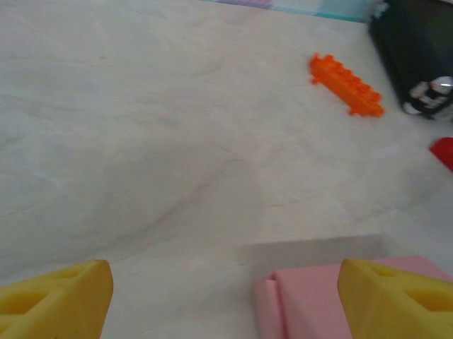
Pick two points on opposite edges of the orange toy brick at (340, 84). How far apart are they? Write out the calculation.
True span ≈ 11.9 cm
Edge pixels: (311, 60), (380, 116)
Span in the image = sqrt((380 - 311)^2 + (116 - 60)^2) = 89 px
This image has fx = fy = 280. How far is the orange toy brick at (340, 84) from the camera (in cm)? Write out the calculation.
Depth = focal length * true span / span in the image = 280 * 11.9 / 89 = 37.4 cm
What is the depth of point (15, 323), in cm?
5.7
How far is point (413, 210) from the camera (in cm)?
31.7
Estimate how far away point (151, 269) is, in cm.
22.3
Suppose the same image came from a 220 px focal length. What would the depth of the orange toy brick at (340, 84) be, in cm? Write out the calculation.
Depth = focal length * true span / span in the image = 220 * 11.9 / 89 = 29.4 cm
